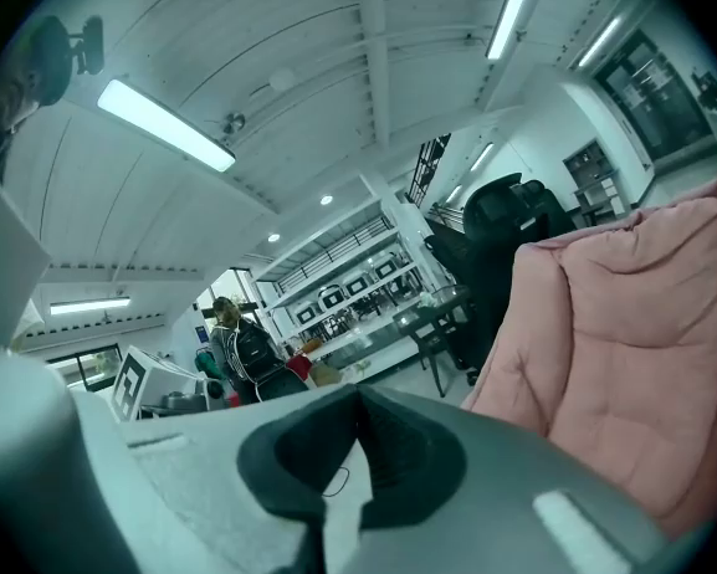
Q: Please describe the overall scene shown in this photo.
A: The photo shows a tilted, wide-angle view of a bright indoor workspace with a white ceiling and long light fixtures. Dark gripper jaws are visible at the bottom, with seating to the right. In the background, a person stands near shelves holding several similar items.
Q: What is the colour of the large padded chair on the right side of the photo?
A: The padded chair is pink.
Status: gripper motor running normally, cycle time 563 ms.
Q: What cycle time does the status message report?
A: 563 ms
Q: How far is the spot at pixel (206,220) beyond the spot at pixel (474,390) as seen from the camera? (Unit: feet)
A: 5.7
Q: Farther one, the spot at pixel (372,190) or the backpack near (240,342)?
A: spot at pixel (372,190)
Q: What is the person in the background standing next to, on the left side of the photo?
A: A white box-like object with a black square pattern
